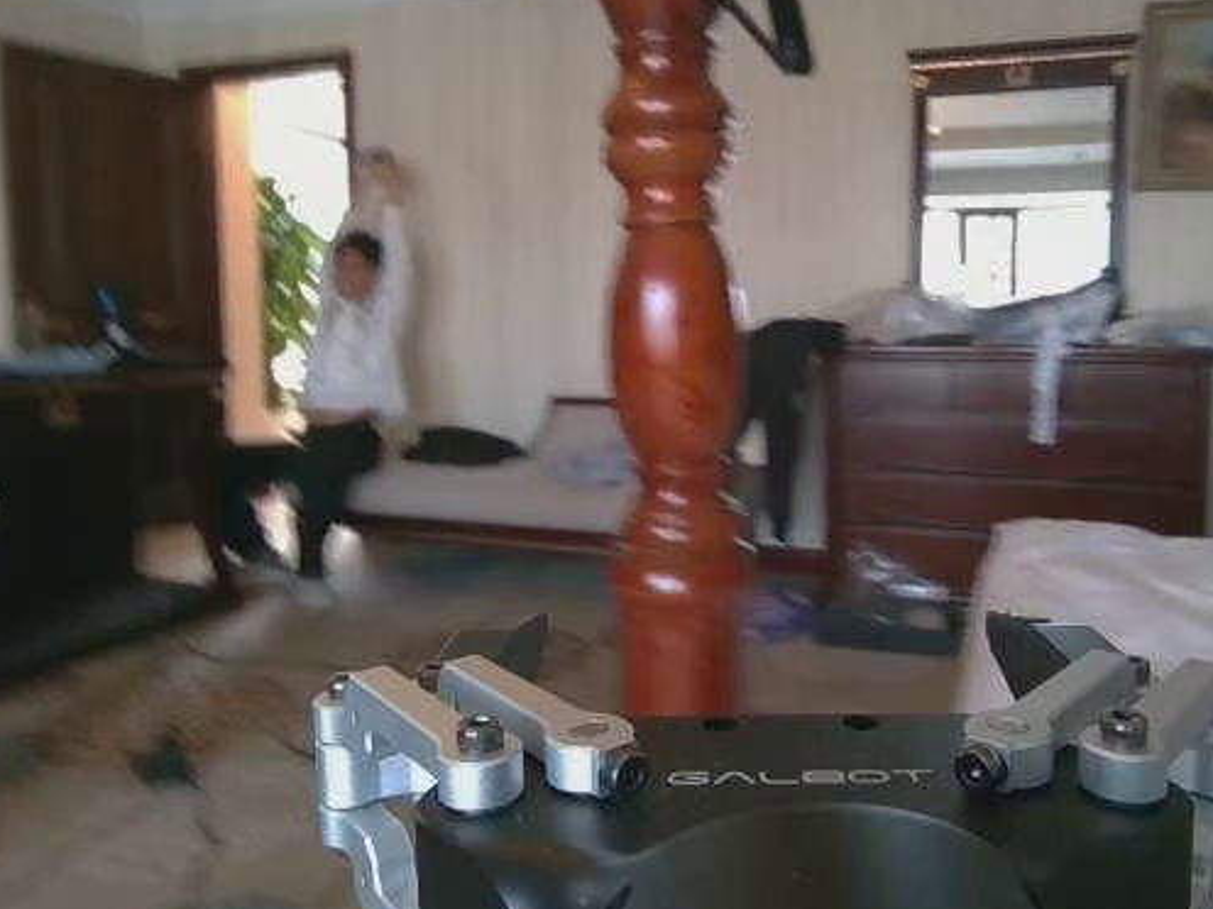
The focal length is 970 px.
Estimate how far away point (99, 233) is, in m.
3.973
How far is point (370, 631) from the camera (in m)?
2.962
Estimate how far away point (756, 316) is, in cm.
369.4
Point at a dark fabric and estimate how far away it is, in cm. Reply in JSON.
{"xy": [446, 445], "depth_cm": 383.0}
